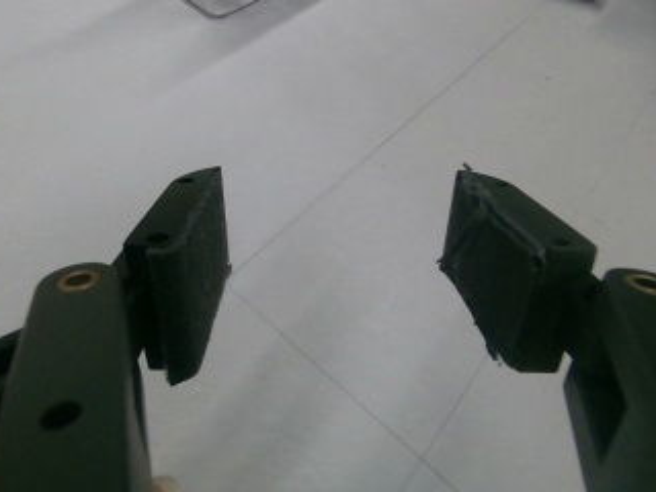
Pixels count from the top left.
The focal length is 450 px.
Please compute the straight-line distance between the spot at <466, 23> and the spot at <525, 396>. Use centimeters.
23.4 cm.
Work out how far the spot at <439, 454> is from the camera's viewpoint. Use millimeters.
150 mm.
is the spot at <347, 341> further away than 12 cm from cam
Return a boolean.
True
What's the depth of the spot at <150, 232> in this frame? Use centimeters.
8.1 cm.
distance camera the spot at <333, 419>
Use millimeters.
149 mm.
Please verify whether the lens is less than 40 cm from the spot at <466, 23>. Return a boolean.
True
